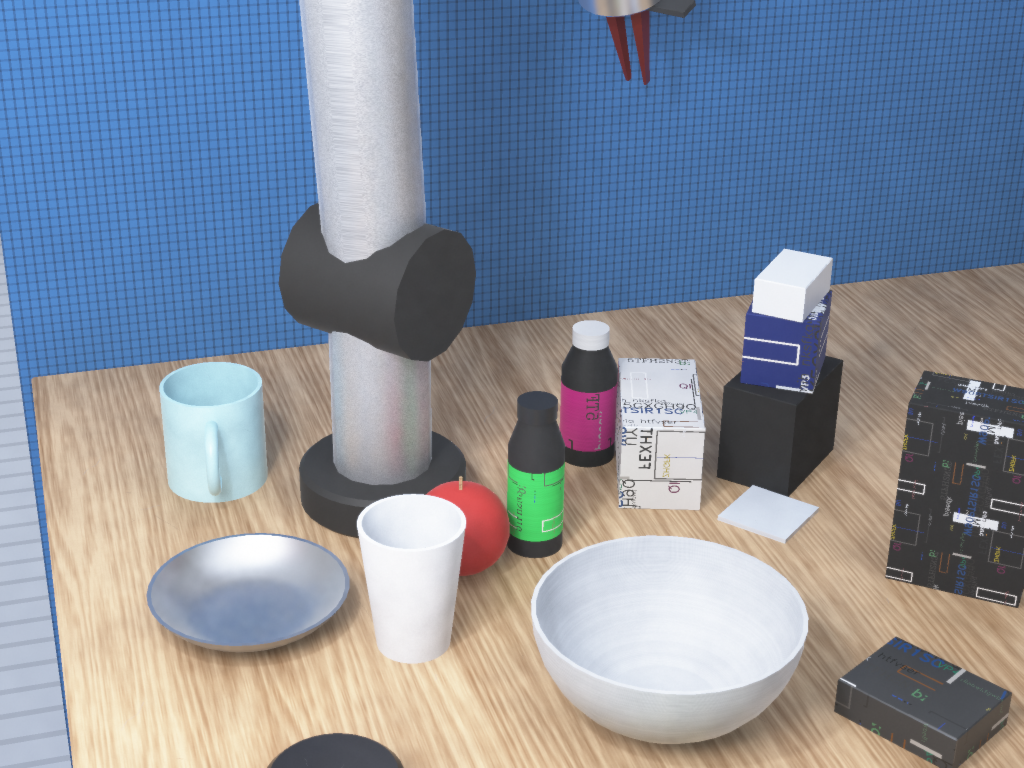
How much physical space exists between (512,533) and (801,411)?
0.828ft

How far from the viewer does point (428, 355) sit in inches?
49.59

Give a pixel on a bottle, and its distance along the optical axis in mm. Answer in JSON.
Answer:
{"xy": [536, 477], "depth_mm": 1253}

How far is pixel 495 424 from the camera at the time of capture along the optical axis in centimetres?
147.4

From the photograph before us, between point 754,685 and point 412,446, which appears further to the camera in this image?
point 412,446

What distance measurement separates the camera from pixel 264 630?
1.191 metres

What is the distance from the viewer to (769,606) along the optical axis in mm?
1142

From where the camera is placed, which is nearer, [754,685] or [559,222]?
[754,685]

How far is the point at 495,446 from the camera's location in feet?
4.722

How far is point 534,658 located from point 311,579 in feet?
0.590

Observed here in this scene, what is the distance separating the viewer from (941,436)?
3.939 ft

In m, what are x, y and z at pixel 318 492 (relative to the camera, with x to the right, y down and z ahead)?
(-0.149, 0.083, 1.306)

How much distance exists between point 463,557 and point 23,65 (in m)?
0.572

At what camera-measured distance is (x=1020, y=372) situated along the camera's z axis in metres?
1.577

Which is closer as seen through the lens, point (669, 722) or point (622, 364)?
point (669, 722)

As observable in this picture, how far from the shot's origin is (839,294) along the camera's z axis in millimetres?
1731

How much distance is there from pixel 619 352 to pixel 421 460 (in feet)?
1.123

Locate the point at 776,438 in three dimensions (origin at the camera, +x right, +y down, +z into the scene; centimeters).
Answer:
(21.0, 4.3, 135.1)
